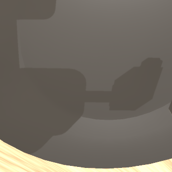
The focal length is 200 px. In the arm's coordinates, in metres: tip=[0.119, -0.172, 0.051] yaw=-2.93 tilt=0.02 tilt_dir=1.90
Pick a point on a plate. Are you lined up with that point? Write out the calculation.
Plate: pixel (78, 62)
Where the gripper would land: (81, 62)
Error right in the image ≈ -0.002 m
Error up in the image ≈ 0.000 m
Image right, in the arm's axes = (cos(yaw), sin(yaw)) = (cos(-2.93), sin(-2.93)) = (-0.978, -0.210)
Image up, in the arm's axes = (-sin(yaw), cos(yaw)) = (0.210, -0.978)
Move = error right * image right + error up * image up = -0.002 * (-0.978, -0.210) + 0.000 * (0.210, -0.978) = (0.002, 0.000) m
Goal = tip + move = (0.119, -0.172) + (0.002, 0.000) = (0.121, -0.172) m
Distance to move = sqrt(0.002^2 + 0.000^2) = 0.002 m
Lined up (within 0.02 m)? 0.002 < 0.02, so yes
